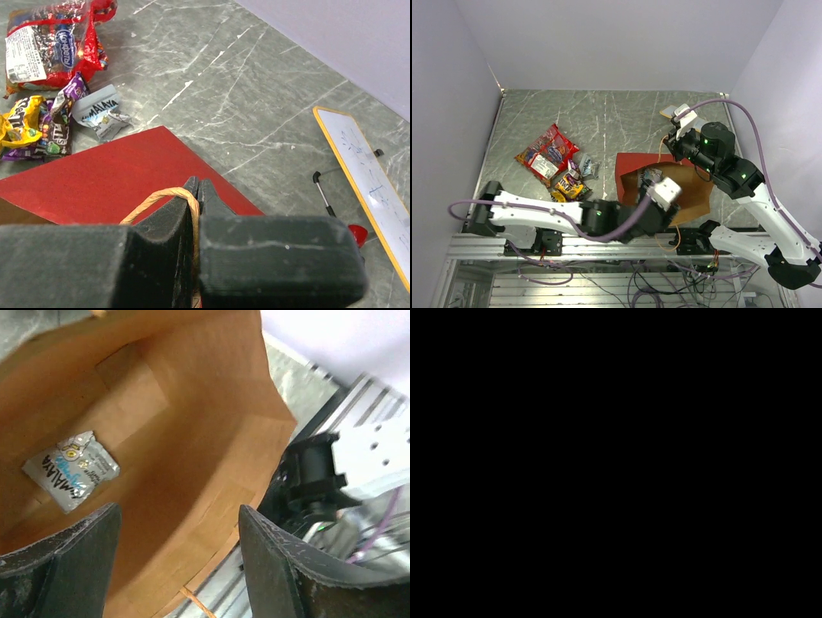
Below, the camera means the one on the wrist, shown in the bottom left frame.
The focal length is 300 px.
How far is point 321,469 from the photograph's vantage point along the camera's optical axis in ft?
0.988

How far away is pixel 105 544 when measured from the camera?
0.124 meters

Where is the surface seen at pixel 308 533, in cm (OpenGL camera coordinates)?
(14.0, -9.4, -40.6)

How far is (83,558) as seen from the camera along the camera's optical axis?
3.89 inches

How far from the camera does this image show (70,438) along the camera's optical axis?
41.4cm

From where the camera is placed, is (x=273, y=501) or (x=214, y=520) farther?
(x=273, y=501)

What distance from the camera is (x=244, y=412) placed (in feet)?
1.068

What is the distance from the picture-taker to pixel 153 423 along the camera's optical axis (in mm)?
474

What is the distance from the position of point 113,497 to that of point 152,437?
0.111m

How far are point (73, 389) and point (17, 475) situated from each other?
0.139 meters

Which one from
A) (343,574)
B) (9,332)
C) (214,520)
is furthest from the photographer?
(9,332)

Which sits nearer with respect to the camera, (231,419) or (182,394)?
(231,419)

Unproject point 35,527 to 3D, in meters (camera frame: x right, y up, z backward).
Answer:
(-0.230, -0.086, -0.390)

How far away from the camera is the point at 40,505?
1.317 feet

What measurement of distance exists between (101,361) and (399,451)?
0.369 meters

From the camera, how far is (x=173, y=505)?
13.42 inches

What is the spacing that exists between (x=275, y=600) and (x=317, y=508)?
23.9 cm

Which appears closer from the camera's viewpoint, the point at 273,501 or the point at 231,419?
the point at 231,419

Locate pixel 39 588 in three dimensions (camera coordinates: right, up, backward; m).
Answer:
(-0.041, -0.031, -0.070)

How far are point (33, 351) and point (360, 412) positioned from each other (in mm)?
508

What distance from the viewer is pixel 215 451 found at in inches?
13.51

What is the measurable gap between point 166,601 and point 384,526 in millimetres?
348

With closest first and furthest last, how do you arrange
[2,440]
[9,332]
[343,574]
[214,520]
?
[343,574], [214,520], [2,440], [9,332]
